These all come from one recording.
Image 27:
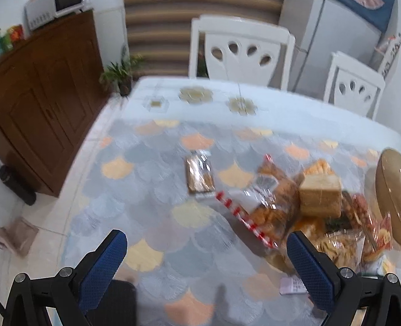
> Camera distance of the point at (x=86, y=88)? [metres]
1.237 m
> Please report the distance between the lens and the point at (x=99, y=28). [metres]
1.173 m
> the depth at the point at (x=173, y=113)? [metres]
0.410 m
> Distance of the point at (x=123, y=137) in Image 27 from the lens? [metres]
0.340 m
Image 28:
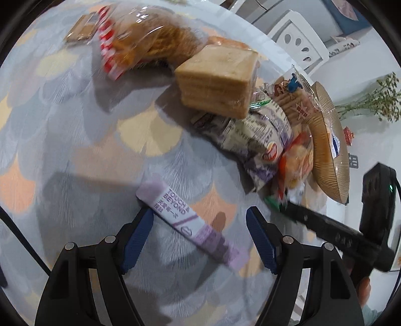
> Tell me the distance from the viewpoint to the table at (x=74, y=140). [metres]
0.091 m
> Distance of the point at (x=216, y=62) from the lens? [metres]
0.100 m
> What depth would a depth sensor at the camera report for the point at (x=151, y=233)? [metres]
0.110 m
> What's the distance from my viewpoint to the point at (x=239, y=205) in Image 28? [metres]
0.153 m
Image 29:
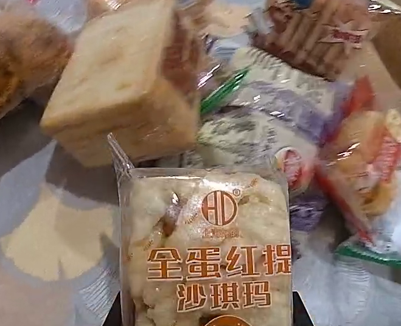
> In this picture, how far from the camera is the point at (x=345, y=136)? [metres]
0.175 m
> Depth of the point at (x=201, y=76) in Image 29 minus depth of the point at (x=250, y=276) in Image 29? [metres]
0.079 m
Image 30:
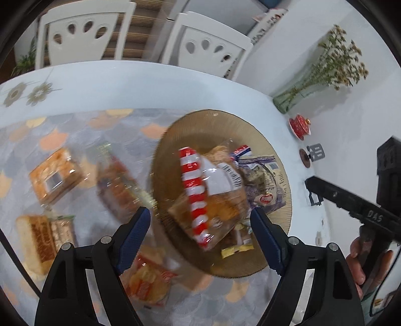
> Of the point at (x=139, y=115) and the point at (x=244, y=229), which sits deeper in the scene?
The point at (x=139, y=115)
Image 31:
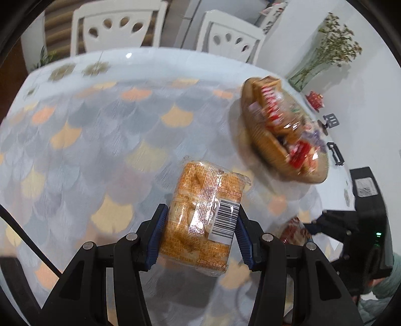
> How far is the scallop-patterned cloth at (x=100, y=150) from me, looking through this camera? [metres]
0.186 m
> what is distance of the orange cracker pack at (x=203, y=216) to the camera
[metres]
0.106 m
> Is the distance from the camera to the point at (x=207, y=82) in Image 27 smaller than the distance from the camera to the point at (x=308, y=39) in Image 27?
Yep
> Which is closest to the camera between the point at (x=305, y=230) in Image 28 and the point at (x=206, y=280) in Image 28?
The point at (x=206, y=280) in Image 28
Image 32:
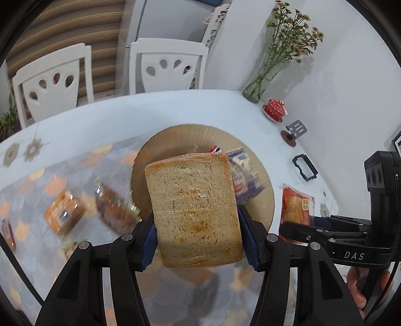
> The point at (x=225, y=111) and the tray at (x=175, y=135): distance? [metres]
0.318 m
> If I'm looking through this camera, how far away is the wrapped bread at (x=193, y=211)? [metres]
0.089 m
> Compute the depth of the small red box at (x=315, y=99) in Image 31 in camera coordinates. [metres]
0.548 m
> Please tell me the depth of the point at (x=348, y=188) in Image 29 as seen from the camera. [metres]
0.166 m
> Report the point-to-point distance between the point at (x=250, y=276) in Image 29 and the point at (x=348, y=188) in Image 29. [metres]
0.094 m
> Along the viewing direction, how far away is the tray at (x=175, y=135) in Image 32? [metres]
0.304 m
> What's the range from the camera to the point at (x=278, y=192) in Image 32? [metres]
0.402 m
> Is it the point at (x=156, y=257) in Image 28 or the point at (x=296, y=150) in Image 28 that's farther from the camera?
The point at (x=296, y=150) in Image 28
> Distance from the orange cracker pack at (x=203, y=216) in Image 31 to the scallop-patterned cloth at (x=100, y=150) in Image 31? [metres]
0.174 m
